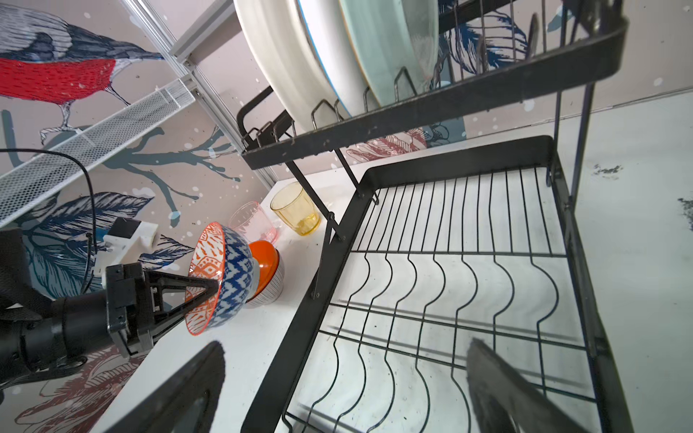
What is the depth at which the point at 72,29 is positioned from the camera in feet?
1.658

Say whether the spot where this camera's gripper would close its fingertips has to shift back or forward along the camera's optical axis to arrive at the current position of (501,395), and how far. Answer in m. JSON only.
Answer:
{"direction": "back", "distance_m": 0.025}

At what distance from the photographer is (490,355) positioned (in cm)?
7.9

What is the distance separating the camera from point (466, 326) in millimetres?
256

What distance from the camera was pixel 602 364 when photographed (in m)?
0.171

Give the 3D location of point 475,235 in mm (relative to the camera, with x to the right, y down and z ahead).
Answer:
(170, 28, 319)

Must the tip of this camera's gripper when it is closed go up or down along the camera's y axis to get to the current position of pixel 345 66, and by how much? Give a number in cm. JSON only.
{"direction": "up", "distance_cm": 13.6}

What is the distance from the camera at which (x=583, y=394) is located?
0.192 meters

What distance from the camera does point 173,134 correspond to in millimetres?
651

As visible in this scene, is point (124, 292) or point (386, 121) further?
point (124, 292)

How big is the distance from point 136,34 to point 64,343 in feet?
2.259

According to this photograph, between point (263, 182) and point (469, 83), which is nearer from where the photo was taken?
point (469, 83)

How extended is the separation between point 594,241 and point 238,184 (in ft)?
2.725

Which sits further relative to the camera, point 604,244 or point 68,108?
point 68,108

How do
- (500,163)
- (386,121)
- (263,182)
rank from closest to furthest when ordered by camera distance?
(386,121), (500,163), (263,182)

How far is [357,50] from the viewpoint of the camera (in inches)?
5.65

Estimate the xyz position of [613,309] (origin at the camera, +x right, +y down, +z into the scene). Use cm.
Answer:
(25.2, 8.5, 22.8)

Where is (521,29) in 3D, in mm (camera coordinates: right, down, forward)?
(292, -287, 403)

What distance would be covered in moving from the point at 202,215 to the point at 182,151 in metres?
0.172

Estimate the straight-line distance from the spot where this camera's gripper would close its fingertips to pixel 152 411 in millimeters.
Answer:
58

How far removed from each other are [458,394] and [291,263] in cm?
35.4

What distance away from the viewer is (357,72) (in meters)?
0.155

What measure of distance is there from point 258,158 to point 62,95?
58.0 cm

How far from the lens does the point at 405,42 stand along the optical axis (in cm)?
15.8

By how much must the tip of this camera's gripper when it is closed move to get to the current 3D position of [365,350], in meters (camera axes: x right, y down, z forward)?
(0.025, 0.102, 0.193)

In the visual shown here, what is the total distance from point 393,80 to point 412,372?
0.257 m

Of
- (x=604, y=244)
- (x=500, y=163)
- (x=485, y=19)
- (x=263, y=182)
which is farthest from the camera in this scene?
(x=263, y=182)
